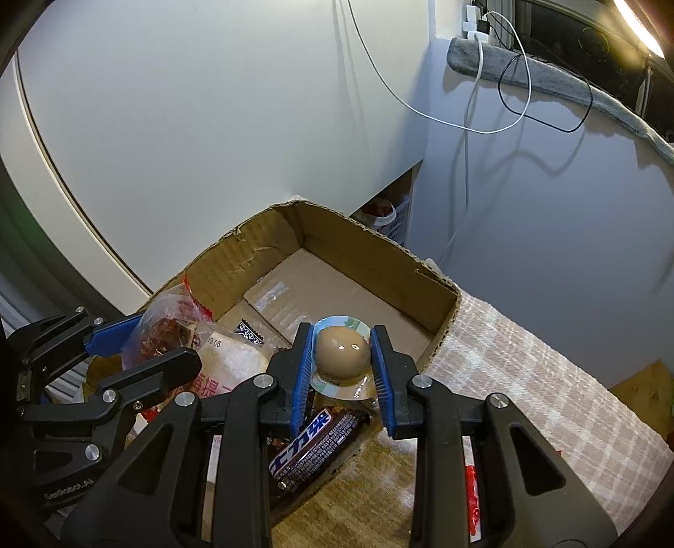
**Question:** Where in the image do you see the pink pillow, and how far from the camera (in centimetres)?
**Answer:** I can't find the pink pillow in this picture.

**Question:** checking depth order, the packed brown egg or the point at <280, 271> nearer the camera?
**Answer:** the packed brown egg

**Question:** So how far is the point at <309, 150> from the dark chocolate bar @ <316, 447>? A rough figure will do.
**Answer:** 33 centimetres

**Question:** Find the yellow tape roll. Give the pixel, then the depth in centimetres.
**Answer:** I can't see the yellow tape roll here.

